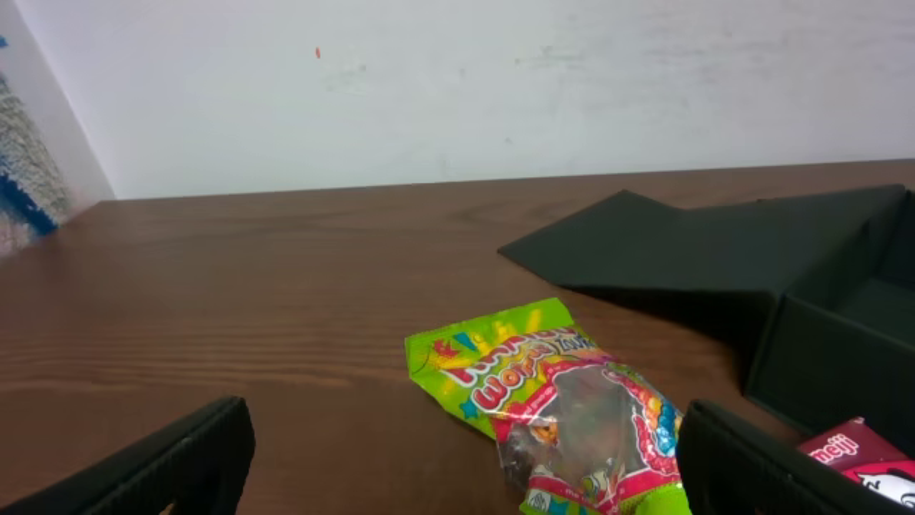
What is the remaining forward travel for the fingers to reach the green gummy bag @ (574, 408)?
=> About 0.114 meters.
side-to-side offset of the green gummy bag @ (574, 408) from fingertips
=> 0.060 meters right.
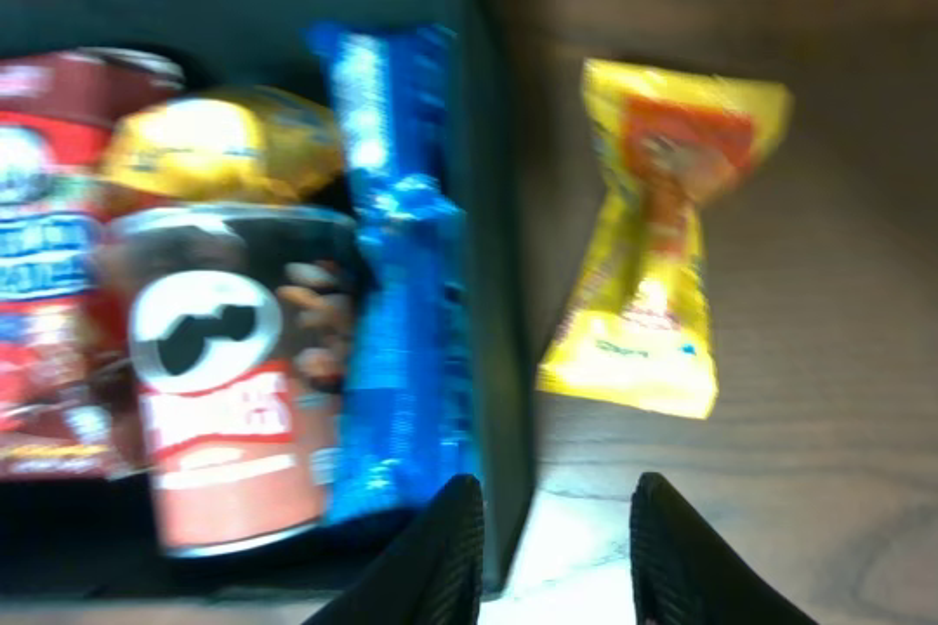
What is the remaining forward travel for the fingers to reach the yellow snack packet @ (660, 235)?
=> About 0.112 meters.
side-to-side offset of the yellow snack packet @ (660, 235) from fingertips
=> 0.036 meters right.
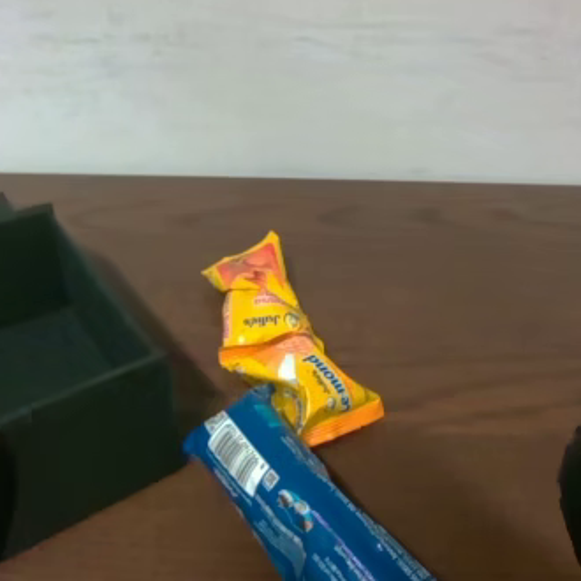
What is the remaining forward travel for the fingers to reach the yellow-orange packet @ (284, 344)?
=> About 0.203 meters.
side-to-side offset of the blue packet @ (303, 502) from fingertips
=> 0.009 meters right.
